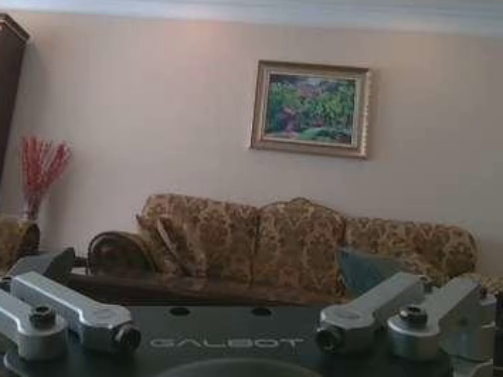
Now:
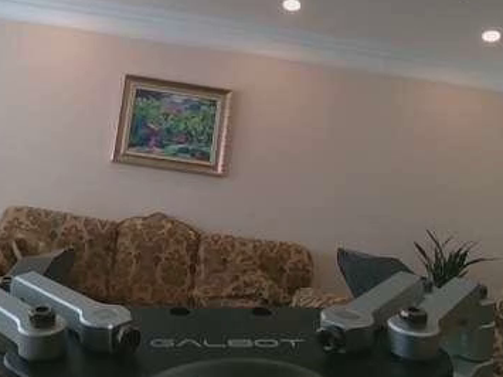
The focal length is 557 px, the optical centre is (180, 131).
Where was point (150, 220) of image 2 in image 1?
[293, 204]
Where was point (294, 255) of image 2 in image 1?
[453, 238]
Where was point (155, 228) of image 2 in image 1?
[298, 212]
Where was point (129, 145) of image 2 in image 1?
[266, 131]
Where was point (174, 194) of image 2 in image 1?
[316, 179]
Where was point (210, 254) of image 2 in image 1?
[358, 237]
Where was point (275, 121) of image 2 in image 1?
[421, 97]
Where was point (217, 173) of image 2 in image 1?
[360, 155]
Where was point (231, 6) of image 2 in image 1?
out of view
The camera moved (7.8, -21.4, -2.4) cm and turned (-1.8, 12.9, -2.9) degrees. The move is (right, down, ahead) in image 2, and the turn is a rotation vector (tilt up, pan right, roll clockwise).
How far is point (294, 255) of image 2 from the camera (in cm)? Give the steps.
In image 1: (453, 238)
Lens distortion: small
With the camera's turn undone = (453, 238) rotated by (1.8, -12.9, 2.9) degrees = (305, 222)
Shift in y = 222 − 255 = -33 px
Pixels from centre = 222 − 131 = 91 px
Depth = (focal length × move down − pixels from centre × move ahead) ÷ shift = (557 × (-21.4) − 91 × (-2.4)) ÷ (-33) = (-11919.8 − (-218.4)) ÷ (-33) = -11701.4 ÷ (-33) = 354.6 cm
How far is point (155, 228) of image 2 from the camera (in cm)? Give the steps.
In image 1: (298, 212)
Lens distortion: small
With the camera's turn undone = (298, 212) rotated by (1.8, -12.9, 2.9) degrees = (167, 195)
Shift in y = 195 − 228 = -33 px
Pixels from centre = 195 − 131 = 64 px
Depth = (focal length × move down − pixels from centre × move ahead) ÷ shift = (557 × (-21.4) − 64 × (-2.4)) ÷ (-33) = (-11919.8 − (-153.6)) ÷ (-33) = -11766.2 ÷ (-33) = 356.6 cm
